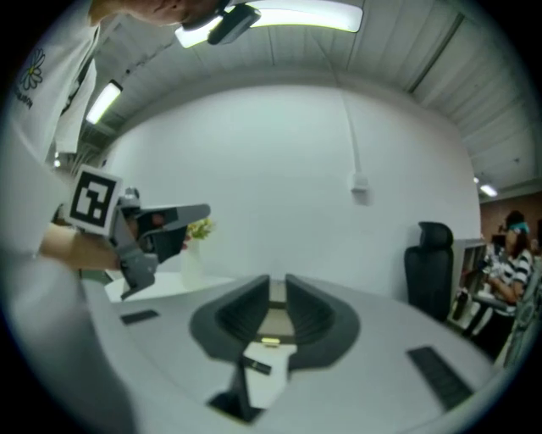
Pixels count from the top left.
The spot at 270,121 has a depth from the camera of 72 centimeters.
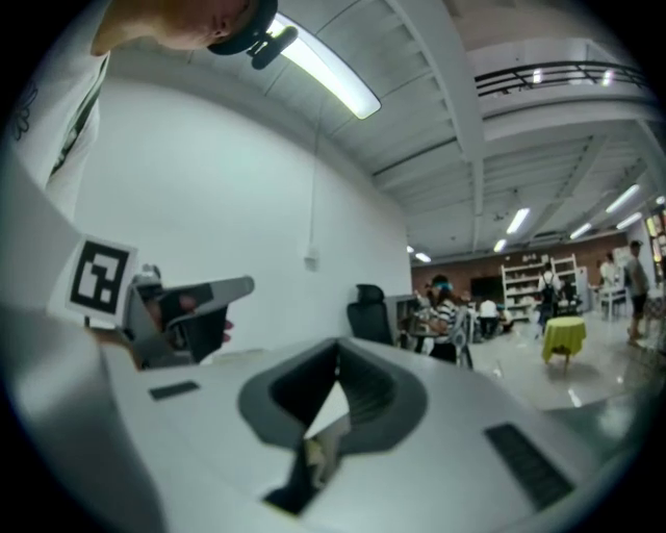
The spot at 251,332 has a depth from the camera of 68 centimeters.
